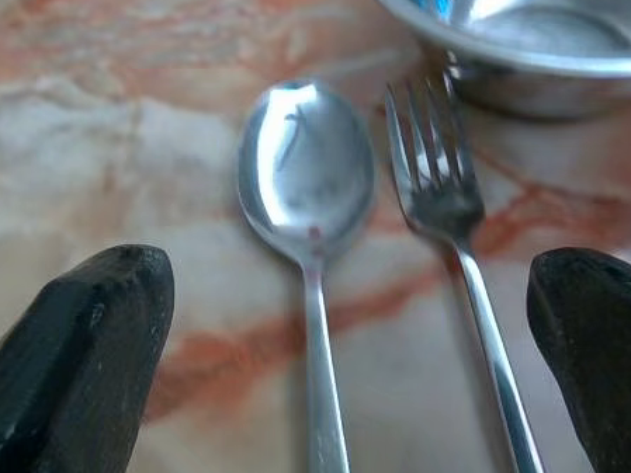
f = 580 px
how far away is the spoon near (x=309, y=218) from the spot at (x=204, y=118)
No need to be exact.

7 cm.

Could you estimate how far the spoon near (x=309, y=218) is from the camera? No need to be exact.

16 cm.

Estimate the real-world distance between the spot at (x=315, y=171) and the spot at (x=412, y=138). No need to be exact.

4 cm.

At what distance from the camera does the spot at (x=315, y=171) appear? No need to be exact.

17 cm.

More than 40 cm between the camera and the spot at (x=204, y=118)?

No.

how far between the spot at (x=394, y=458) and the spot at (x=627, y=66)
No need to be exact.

11 cm.

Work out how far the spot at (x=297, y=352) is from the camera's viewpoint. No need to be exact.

15 cm.

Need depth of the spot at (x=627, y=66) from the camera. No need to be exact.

14 cm.

